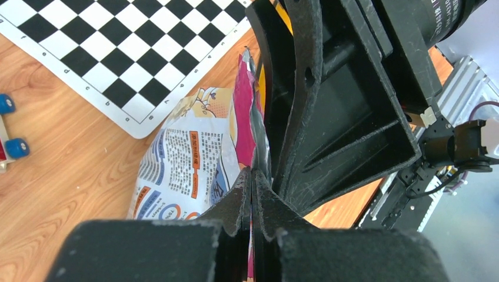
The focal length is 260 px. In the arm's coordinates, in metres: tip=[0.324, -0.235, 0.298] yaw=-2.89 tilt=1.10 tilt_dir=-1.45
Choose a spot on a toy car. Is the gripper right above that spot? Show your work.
Toy car: at (15, 149)
Spot straight below the gripper: (209, 186)
Offset right in the picture ≈ -0.260 m
Offset up in the picture ≈ 0.041 m
Picture right, in the arm's axes = (cos(yaw), sin(yaw)) = (cos(-2.89), sin(-2.89)) = (-0.969, -0.249)
Picture up, in the arm's axes = (-sin(yaw), cos(yaw)) = (0.249, -0.969)
Move = offset right × picture right + offset up × picture up = -0.260 × (-0.969, -0.249) + 0.041 × (0.249, -0.969) = (0.262, 0.025) m
Goal = tip + move = (0.324, -0.235) + (0.262, 0.025) = (0.586, -0.210) m
Length of the move = √(0.262² + 0.025²) = 0.263 m
Lined up (within 0.02 m)? 0.263 ≥ 0.02, so no
